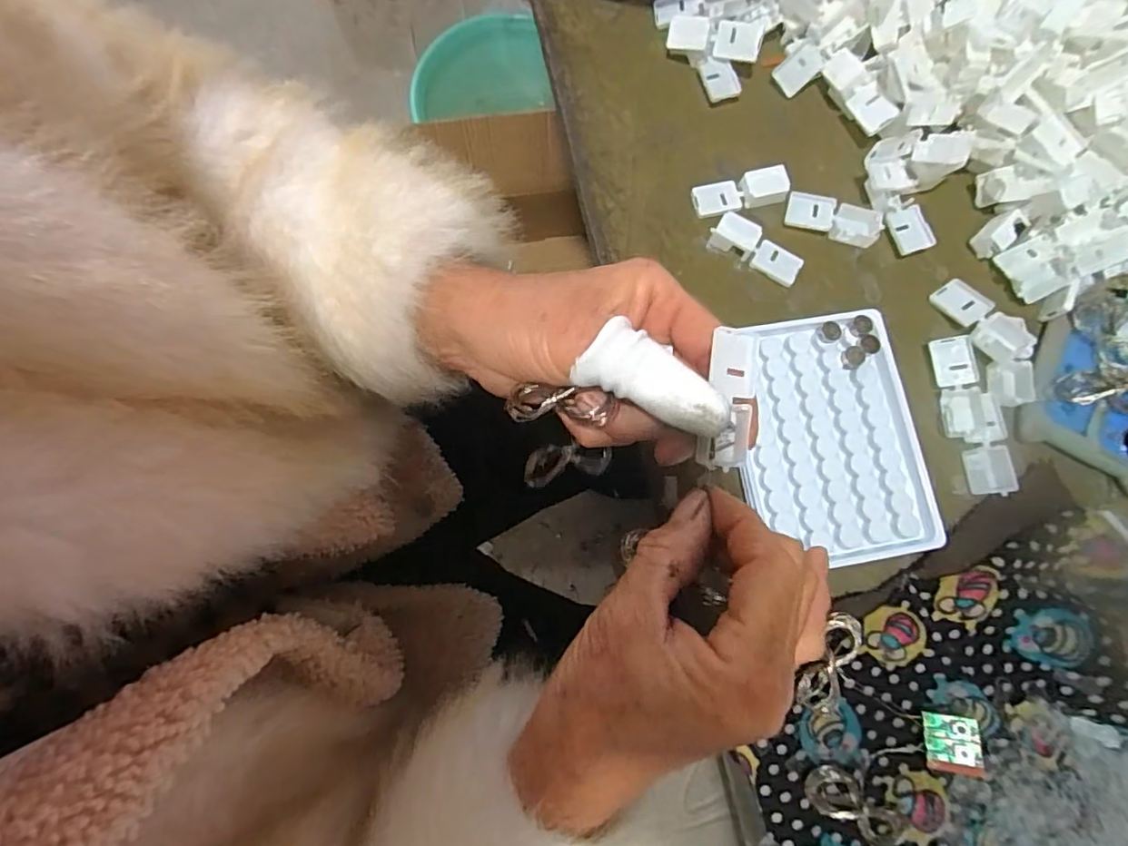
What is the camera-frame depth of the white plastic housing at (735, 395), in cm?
22.1
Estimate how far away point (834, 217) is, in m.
0.32
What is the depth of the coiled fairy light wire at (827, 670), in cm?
27.6
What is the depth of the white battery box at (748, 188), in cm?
32.5
